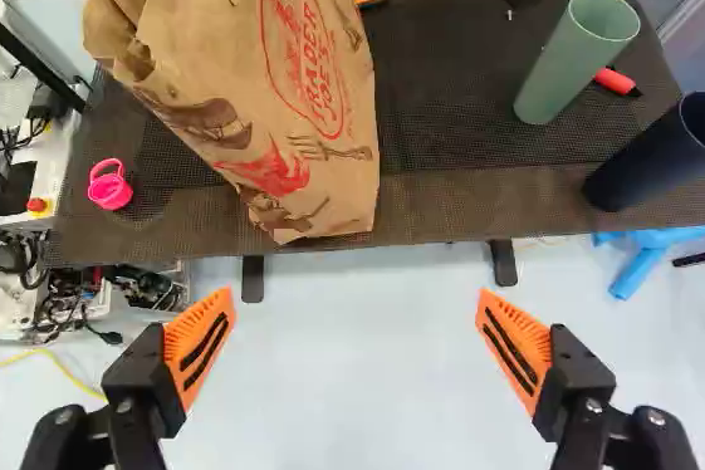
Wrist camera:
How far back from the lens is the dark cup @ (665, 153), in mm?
339 mm

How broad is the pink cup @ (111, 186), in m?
0.060 m

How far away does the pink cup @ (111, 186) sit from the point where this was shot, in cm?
44.6 cm

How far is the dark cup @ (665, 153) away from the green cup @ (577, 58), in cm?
15.8 cm

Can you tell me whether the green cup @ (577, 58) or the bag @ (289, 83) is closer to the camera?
the bag

